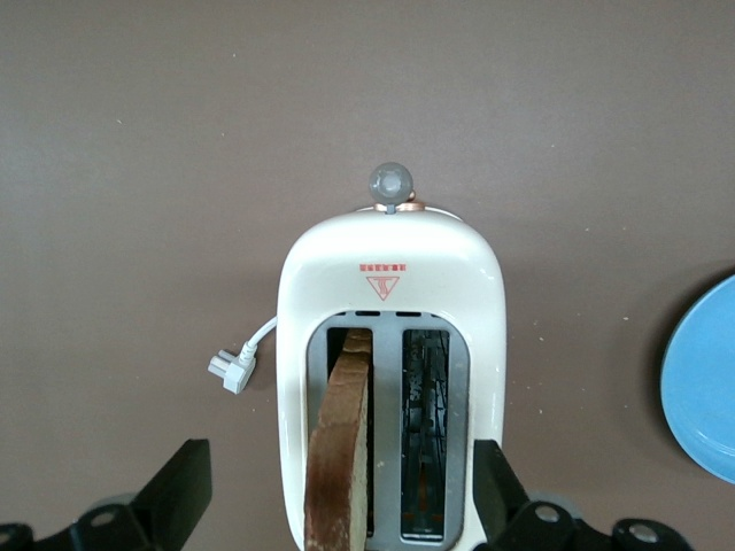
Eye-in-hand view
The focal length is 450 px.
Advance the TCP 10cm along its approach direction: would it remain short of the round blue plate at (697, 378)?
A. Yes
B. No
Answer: A
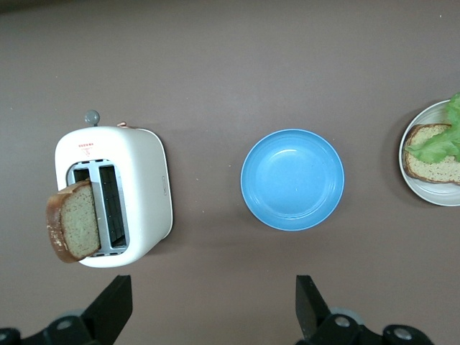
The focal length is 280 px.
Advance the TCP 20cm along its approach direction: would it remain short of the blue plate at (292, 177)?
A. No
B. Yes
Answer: B
